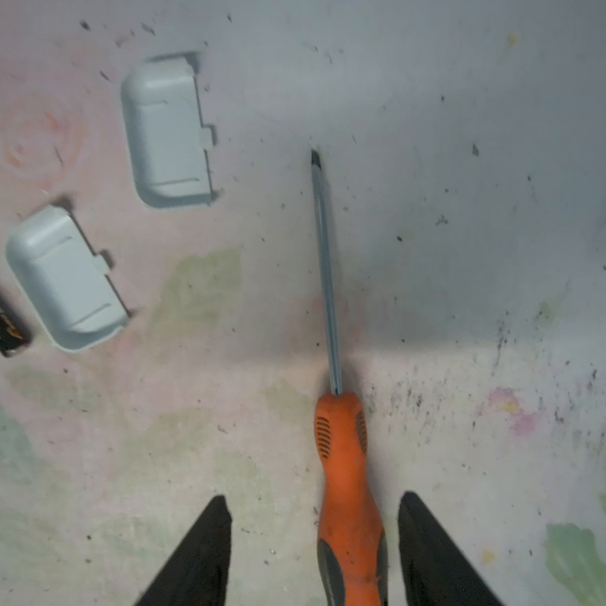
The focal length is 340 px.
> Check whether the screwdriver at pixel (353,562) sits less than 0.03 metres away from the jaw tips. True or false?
False
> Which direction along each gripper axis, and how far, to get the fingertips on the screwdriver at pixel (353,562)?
Right by 0.019 metres / down by 0.060 metres / forward by 0.021 metres
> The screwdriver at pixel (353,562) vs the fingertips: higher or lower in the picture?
Lower
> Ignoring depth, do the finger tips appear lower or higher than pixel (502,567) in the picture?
Higher
